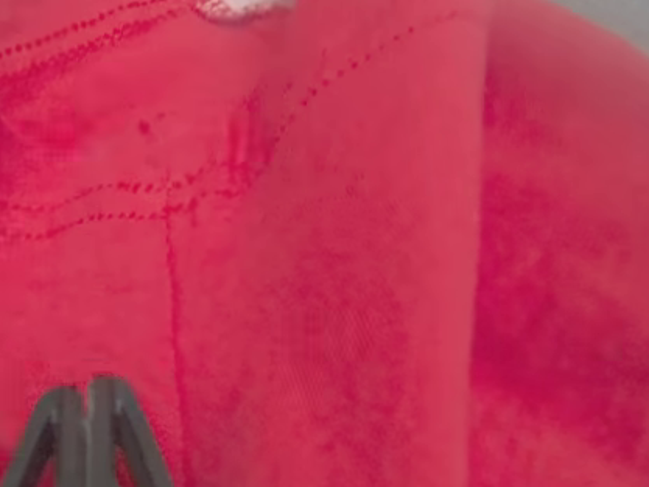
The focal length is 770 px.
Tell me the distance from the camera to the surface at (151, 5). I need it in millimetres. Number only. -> 171
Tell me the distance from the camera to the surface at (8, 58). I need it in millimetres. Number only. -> 155
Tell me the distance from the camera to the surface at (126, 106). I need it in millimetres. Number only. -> 161
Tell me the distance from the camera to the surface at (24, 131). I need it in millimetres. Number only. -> 152
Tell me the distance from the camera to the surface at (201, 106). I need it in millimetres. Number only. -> 161
